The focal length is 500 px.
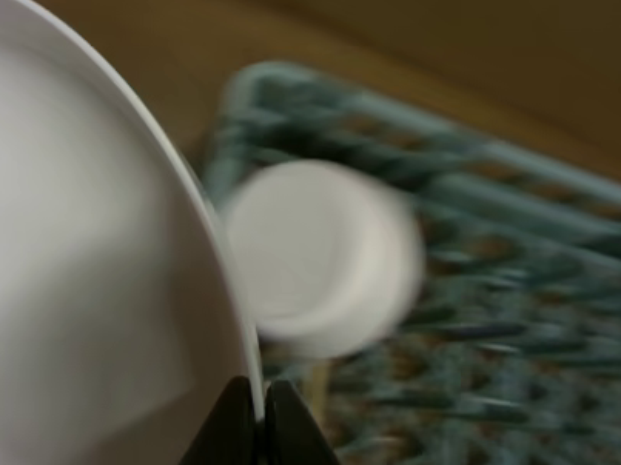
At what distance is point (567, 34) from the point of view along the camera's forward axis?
48.5 cm

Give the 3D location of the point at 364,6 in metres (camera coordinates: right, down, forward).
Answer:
(0.045, -0.194, 0.431)

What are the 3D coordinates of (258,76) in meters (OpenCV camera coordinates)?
(-0.029, -0.087, 0.273)

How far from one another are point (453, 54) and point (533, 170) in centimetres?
15.9

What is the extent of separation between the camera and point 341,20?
42.6cm

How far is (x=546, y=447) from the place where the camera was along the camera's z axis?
1.255 feet

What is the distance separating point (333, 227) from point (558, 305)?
0.821ft

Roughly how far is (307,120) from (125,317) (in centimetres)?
21.4

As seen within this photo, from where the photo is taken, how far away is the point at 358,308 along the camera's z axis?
260 millimetres

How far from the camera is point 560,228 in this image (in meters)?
0.41

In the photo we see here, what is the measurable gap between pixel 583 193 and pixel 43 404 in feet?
1.19

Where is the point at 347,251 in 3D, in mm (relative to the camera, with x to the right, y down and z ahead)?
(18, 10, 263)

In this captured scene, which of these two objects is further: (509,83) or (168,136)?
(509,83)

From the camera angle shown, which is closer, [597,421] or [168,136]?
[168,136]

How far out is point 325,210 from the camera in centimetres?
26.8

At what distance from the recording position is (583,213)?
0.39m

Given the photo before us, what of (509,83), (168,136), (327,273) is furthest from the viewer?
(509,83)

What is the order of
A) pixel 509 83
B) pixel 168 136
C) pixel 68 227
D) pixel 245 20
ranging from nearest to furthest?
1. pixel 68 227
2. pixel 168 136
3. pixel 245 20
4. pixel 509 83

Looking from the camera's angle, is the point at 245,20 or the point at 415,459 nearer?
the point at 415,459

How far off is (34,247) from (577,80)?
0.52 metres

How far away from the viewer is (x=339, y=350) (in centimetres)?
27.5

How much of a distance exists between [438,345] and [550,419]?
0.10m

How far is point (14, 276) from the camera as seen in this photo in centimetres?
12.9
